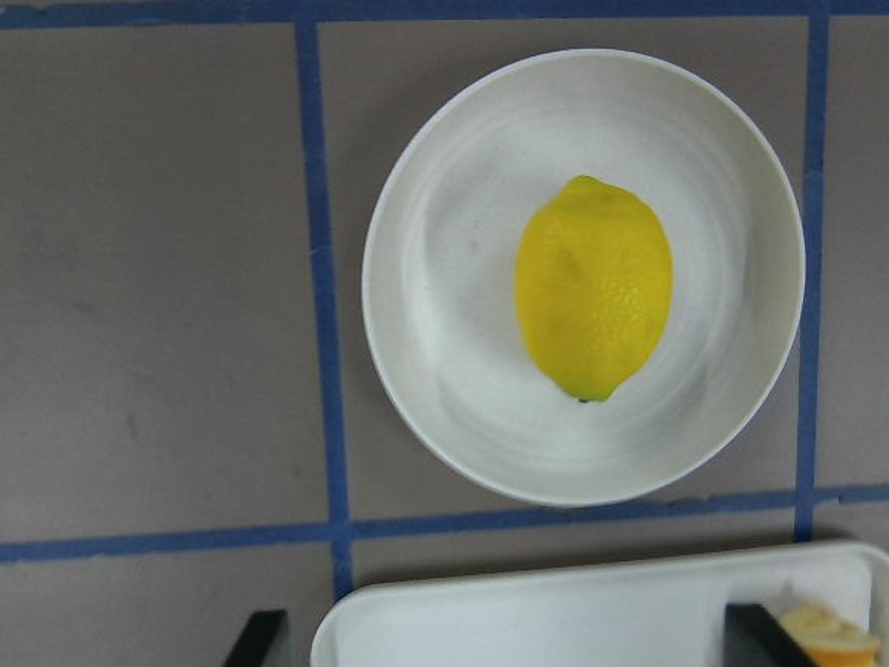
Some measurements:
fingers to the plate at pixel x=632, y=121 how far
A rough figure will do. The gap between the jaw tips and the plate at pixel x=632, y=121 is about 24 cm.
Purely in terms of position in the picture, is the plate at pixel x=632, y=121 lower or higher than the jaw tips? The plate at pixel x=632, y=121 is higher in the picture.
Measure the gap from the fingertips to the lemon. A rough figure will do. The straight-line distance between the gripper tips and the lemon is 15 cm.
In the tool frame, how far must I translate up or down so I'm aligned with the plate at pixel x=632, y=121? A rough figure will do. The TCP, moving up or down in gripper coordinates to center on the plate at pixel x=632, y=121, needs to go 15 cm up.
